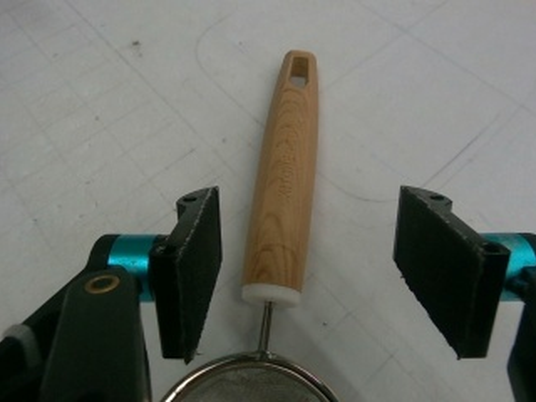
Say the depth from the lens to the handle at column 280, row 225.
It's 0.126 m away.

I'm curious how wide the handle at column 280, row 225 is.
Around 0.021 m across.

